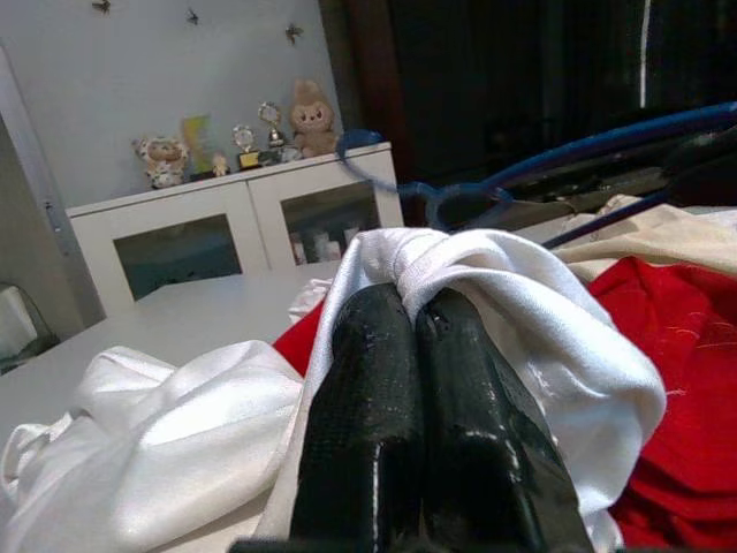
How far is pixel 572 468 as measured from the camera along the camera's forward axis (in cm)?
9.9

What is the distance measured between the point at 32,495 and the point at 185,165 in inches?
47.96

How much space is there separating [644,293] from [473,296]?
0.717ft

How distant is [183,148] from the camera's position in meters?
1.28

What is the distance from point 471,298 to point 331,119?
1.38 metres

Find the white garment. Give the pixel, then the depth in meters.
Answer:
(496, 288), 0.082 meters

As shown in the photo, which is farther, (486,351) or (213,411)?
(213,411)

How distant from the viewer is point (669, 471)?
167 mm

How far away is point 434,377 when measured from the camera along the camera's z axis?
66mm

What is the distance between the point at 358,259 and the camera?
0.10 meters

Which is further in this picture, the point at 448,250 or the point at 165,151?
the point at 165,151

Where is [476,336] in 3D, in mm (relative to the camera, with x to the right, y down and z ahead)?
(16, 9, 74)

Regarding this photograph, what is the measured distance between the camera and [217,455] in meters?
0.14

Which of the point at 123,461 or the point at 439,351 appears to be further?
the point at 123,461

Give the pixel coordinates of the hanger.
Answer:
(569, 150)

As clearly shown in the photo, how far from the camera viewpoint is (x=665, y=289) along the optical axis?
10.11 inches

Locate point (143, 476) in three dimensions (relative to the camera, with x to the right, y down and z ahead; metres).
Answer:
(-0.070, 0.060, 0.140)

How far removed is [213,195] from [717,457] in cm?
101.8

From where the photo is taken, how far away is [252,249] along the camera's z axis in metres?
1.08
